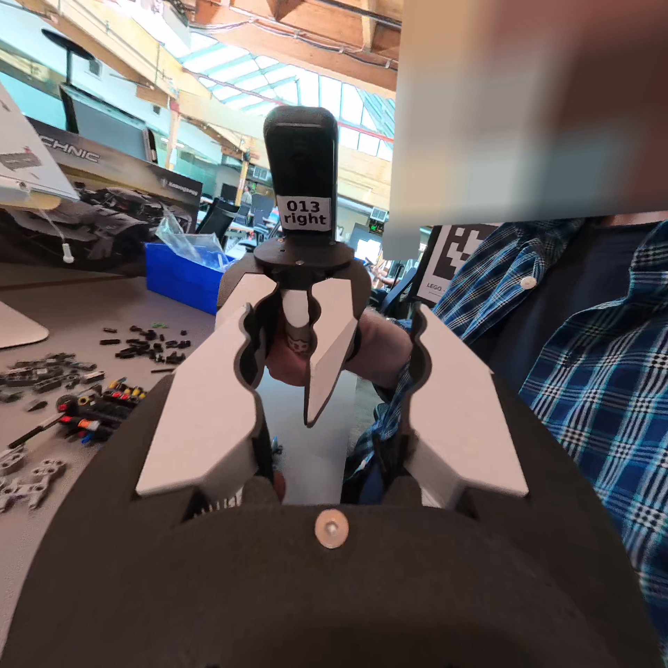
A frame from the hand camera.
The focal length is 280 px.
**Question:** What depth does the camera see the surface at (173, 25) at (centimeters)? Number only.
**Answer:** 331

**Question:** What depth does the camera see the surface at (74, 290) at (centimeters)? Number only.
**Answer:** 52

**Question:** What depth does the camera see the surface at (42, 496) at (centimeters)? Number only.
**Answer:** 21

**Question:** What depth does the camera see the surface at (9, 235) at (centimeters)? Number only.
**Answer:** 52

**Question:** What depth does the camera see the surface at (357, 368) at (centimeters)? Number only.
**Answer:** 30

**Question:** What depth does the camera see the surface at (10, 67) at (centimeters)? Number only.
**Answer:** 358

